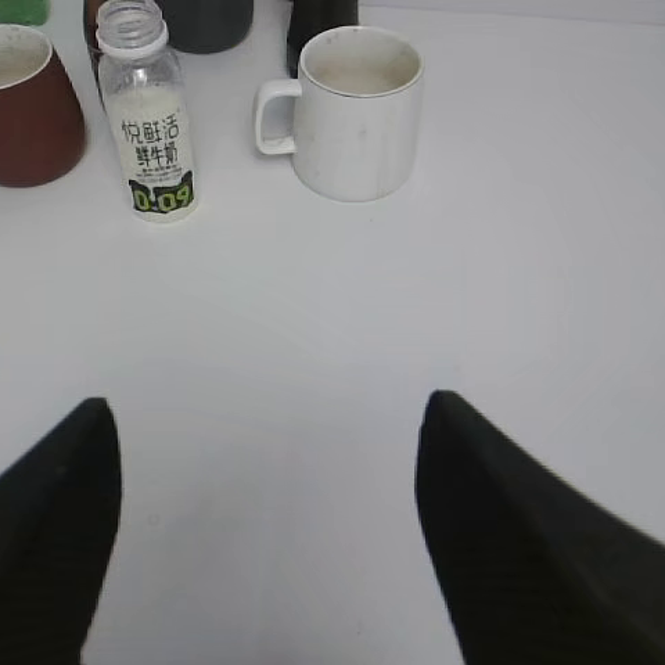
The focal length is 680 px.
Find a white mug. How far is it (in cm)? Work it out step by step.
Position in the image: (360, 151)
Endpoints: (255, 103), (418, 120)
Span in pixels = √((418 - 255)² + (120 - 103)²) = 164 px
Physical span ≈ 10.7 cm
Distance = focal length · physical span / span in pixels = 680 · 10.7 / 164 = 44.4 cm
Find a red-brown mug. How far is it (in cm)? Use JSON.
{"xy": [13, 110], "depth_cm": 43.9}
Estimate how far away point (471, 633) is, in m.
0.10
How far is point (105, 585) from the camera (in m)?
0.33
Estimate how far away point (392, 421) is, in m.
0.37
